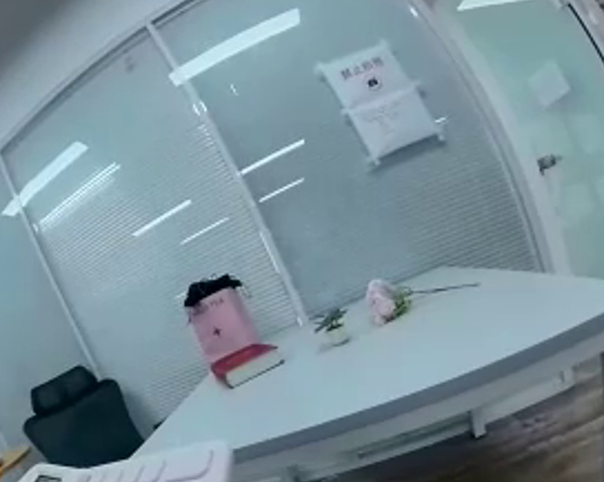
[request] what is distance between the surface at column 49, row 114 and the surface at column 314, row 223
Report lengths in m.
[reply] 1.6
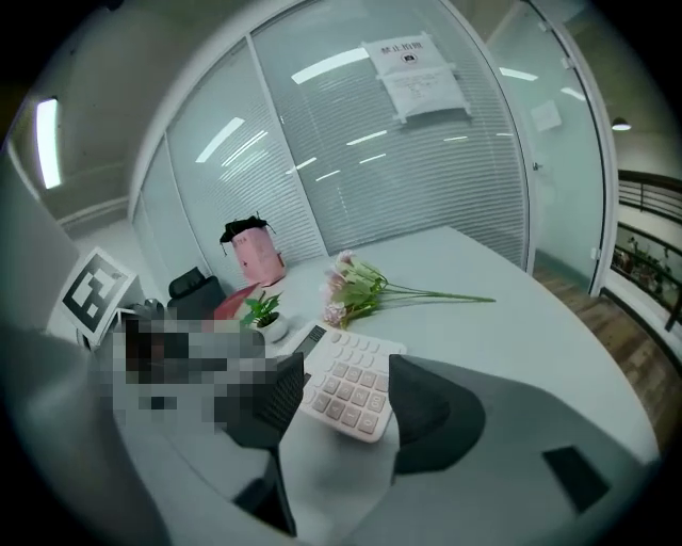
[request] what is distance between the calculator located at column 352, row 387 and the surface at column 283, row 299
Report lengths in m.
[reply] 0.4
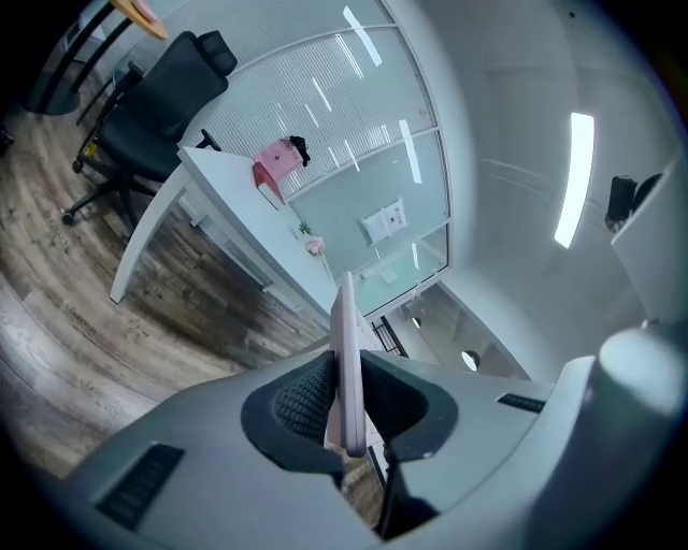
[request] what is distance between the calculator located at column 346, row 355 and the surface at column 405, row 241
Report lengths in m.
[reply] 2.1
